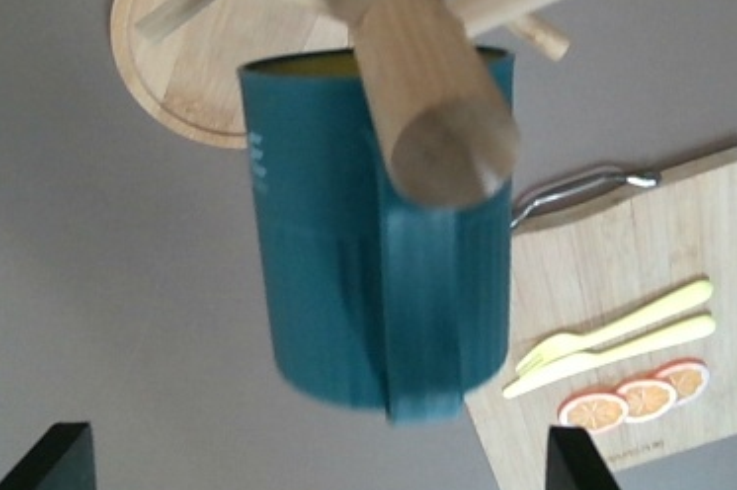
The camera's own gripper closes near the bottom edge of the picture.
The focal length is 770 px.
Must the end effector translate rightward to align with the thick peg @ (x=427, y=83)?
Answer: Yes.
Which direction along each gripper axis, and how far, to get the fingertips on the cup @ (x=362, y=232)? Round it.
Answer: It needs 0.01m right, 0.05m up and 0.03m forward.
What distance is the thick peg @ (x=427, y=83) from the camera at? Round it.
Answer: Estimated at 0.13m.
